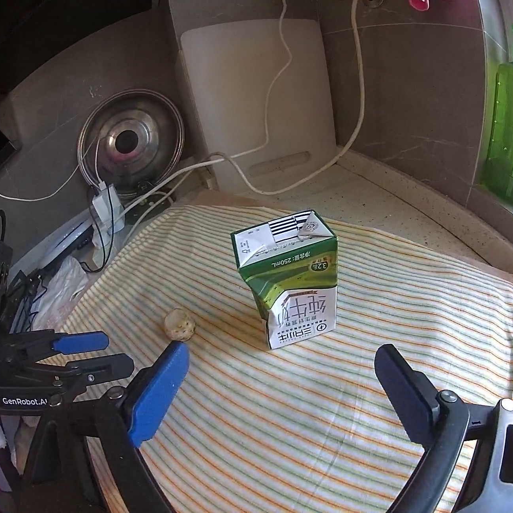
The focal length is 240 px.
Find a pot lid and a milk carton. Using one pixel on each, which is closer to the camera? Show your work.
Pot lid: at (130, 138), depth: about 45.0 cm
Milk carton: at (292, 282), depth: about 16.2 cm
Depths: 16.2 < 45.0
Closer: milk carton
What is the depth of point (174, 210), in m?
0.42
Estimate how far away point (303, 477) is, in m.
0.13
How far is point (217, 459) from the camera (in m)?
0.14
